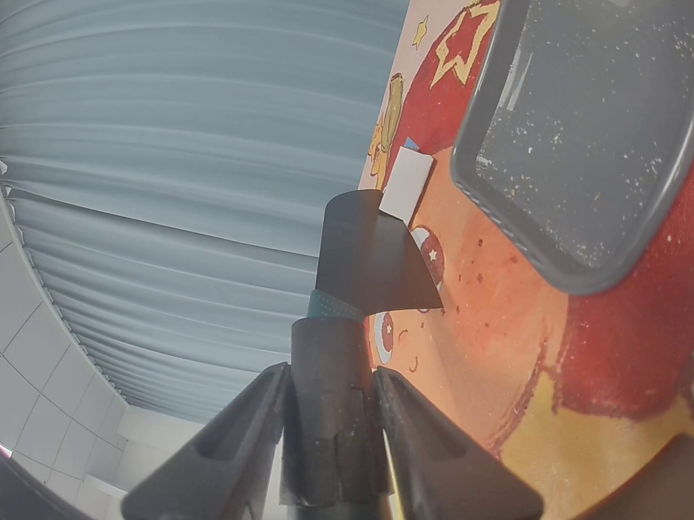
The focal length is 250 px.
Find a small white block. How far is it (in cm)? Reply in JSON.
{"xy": [411, 165], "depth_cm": 17.9}
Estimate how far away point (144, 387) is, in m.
2.100
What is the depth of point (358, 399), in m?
0.067
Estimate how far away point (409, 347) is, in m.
0.168
